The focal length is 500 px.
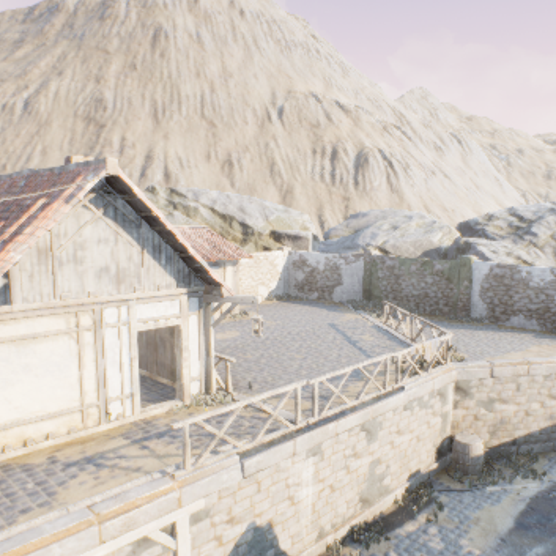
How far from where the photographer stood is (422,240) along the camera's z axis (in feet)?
99.3

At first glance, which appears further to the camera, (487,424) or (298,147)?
(298,147)

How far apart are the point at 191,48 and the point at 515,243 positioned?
61.5 meters

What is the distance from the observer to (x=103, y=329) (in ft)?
39.3

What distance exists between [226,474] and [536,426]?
12.5 meters

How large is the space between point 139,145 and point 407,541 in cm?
5537

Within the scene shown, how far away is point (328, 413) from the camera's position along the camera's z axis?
1223cm

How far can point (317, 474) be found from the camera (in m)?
12.0

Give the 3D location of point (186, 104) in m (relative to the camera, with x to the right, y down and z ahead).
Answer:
(-11.16, -21.90, 66.69)

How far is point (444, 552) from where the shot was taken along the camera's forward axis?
39.3ft

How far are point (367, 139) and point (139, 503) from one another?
207 feet

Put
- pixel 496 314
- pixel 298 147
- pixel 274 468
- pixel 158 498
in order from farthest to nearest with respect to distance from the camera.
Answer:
1. pixel 298 147
2. pixel 496 314
3. pixel 274 468
4. pixel 158 498

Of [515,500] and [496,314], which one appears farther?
[496,314]

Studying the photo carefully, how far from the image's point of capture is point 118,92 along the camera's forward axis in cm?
6670

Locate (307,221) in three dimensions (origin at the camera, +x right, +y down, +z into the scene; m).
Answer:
(2.48, -4.30, 38.84)

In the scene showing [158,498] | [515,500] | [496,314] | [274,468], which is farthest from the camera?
[496,314]

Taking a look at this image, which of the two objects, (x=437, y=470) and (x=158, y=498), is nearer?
(x=158, y=498)

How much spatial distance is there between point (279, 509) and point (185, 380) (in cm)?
417

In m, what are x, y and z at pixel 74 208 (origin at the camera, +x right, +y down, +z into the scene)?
(-4.20, -1.44, 11.27)

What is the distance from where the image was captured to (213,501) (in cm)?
995

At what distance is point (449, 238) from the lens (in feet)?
101

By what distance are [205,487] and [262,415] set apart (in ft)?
10.8

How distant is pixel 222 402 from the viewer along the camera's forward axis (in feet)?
45.0
